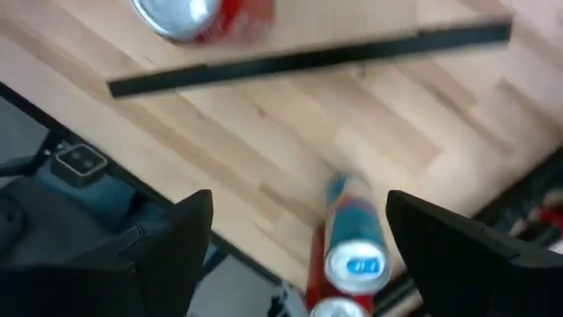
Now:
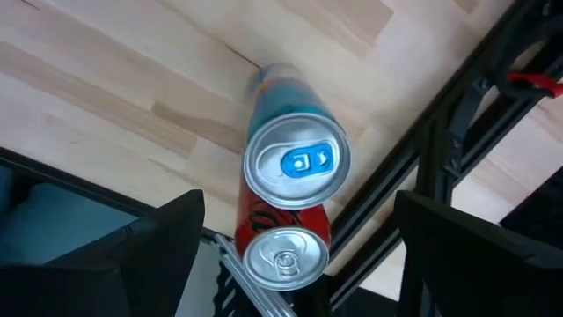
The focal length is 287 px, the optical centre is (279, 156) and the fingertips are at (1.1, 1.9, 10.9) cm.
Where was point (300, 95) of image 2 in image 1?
[364, 222]
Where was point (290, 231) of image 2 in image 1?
[345, 302]
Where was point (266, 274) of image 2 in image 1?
out of view
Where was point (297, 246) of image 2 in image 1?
[348, 313]
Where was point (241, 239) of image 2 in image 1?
[311, 297]
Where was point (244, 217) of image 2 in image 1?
[315, 283]
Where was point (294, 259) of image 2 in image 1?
out of view
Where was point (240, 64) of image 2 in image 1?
[324, 169]
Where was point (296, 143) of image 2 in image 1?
[358, 255]
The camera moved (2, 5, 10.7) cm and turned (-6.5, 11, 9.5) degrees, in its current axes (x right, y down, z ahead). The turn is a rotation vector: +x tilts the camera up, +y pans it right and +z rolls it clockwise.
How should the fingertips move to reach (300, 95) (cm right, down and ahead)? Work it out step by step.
Same point in image 1: (364, 222)
Lens distortion: small
Corrected for the turn = (364, 222) rotated by (6.5, -11, -9.5) degrees = (312, 177)
Parallax in y = 177 − 95 = 82 px
Pixels from centre = 177 − 156 = 21 px
Depth = (focal length × move down − pixels from centre × move ahead) / parallax = (287 × 5 − 21 × 10.7) / 82 = (1435 − 224.7) / 82 = 1210.3 / 82 = 14.8 cm
Right of the camera = (x − centre x) × depth / focal length = (300 − 279) × 14.8 / 287 = 1.1 cm
Down from the camera = (y − centre y) × depth / focal length = (95 − 156) × 14.8 / 287 = -3.1 cm
Offset = (right, down, depth) − fingertips = (1.1, -3.1, 14.8) − (1.1, 1.9, 10.9) = (0.0, -5.0, 3.9) cm
Is that point where the fingertips would close? no
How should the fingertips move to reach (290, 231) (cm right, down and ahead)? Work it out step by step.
Same point in image 1: (345, 302)
Lens distortion: small, but the shift is too small to rely on once the turn is undone
Estimated depth ≈ 17.1 cm
Right of the camera = (x − centre x) × depth / focal length = (290 − 279) × 17.1 / 287 = 0.7 cm
Down from the camera = (y − centre y) × depth / focal length = (231 − 156) × 17.1 / 287 = 4.5 cm
Offset = (right, down, depth) − fingertips = (0.7, 4.5, 17.1) − (1.1, 1.9, 10.9) = (-0.4, 2.6, 6.2) cm
Is that point where the fingertips would close? no
